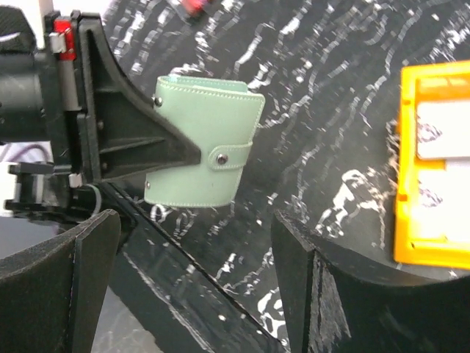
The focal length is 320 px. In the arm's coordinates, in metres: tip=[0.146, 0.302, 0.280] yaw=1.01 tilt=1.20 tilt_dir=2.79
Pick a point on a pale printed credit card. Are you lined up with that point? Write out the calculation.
Pale printed credit card: at (467, 129)
Where the gripper would land if lowered straight down: (307, 247)
Gap right in the picture ≈ 0.169 m
Gap up in the picture ≈ 0.105 m
Picture right, in the arm's axes = (cos(yaw), sin(yaw)) = (cos(1.01), sin(1.01)) = (0.532, 0.847)
Picture up, in the arm's axes = (-sin(yaw), cos(yaw)) = (-0.847, 0.532)
Move = gap right × picture right + gap up × picture up = 0.169 × (0.532, 0.847) + 0.105 × (-0.847, 0.532) = (0.001, 0.199) m
Target = tip + move = (0.146, 0.302) + (0.001, 0.199) = (0.147, 0.501) m
Length of the move = √(0.001² + 0.199²) = 0.199 m
Lined up (within 0.02 m)? 0.199 ≥ 0.02, so no
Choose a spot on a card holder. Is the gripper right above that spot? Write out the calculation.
Card holder: at (212, 108)
Where the gripper would land if lowered straight down: (307, 247)
Gap right in the picture ≈ -0.018 m
Gap up in the picture ≈ 0.089 m
Picture right, in the arm's axes = (cos(yaw), sin(yaw)) = (cos(1.01), sin(1.01)) = (0.532, 0.847)
Picture up, in the arm's axes = (-sin(yaw), cos(yaw)) = (-0.847, 0.532)
Move = gap right × picture right + gap up × picture up = -0.018 × (0.532, 0.847) + 0.089 × (-0.847, 0.532) = (-0.085, 0.032) m
Target = tip + move = (0.146, 0.302) + (-0.085, 0.032) = (0.061, 0.334) m
Length of the move = √((-0.085)² + 0.032²) = 0.091 m
Lined up (within 0.02 m)? 0.091 ≥ 0.02, so no
